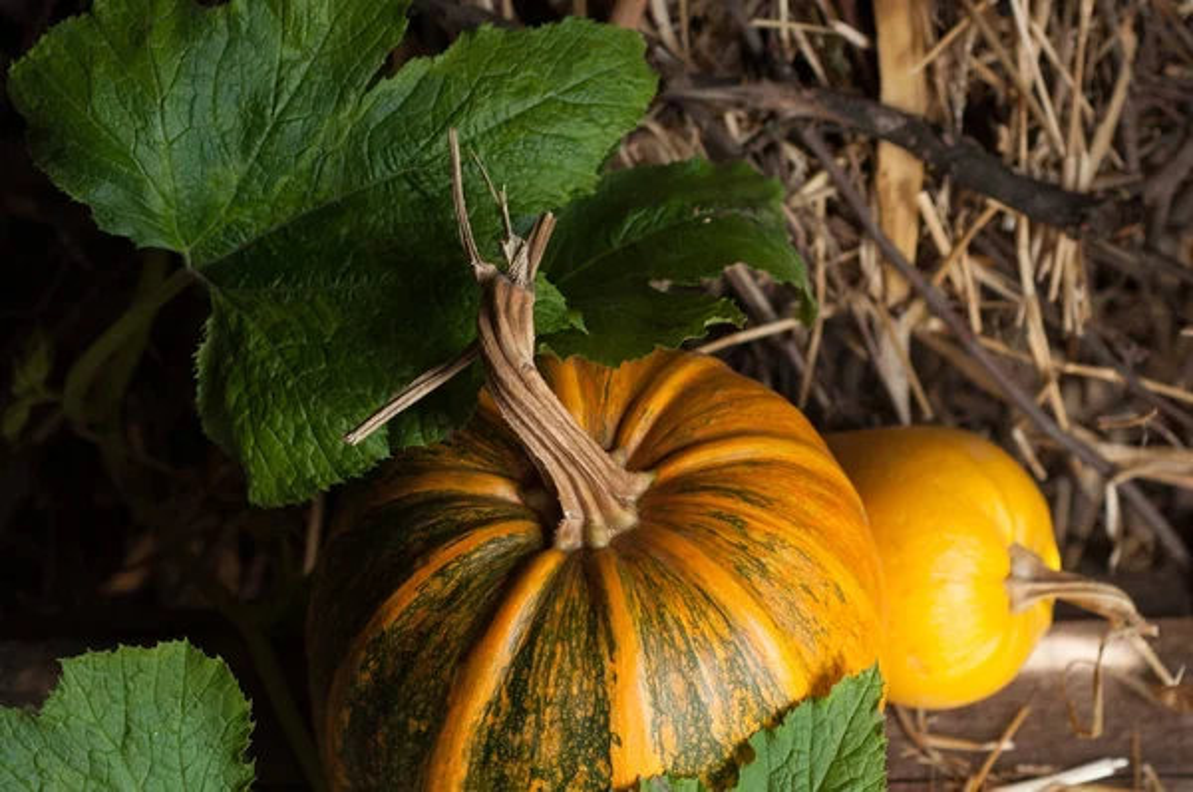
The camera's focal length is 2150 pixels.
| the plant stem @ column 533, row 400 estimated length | 173 millimeters |
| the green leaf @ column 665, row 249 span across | 83 millimeters |
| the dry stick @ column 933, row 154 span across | 19 millimeters |
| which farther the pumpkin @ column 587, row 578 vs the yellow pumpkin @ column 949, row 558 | the yellow pumpkin |
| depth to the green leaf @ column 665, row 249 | 977 millimeters |
